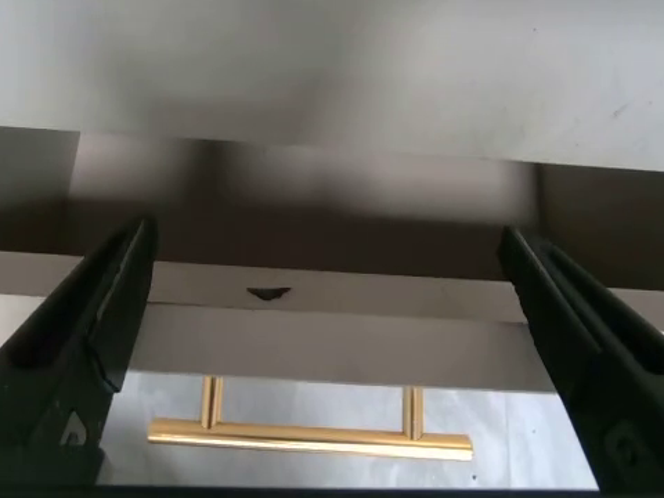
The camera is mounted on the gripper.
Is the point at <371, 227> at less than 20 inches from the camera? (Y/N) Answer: Y
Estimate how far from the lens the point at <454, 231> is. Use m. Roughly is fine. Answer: 0.29 meters
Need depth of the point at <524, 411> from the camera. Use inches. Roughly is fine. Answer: 24 inches
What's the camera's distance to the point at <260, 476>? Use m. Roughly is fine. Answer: 0.56 meters
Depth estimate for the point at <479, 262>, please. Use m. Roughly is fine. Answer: 0.29 meters
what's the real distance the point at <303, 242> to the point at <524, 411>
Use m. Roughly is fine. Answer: 0.47 meters
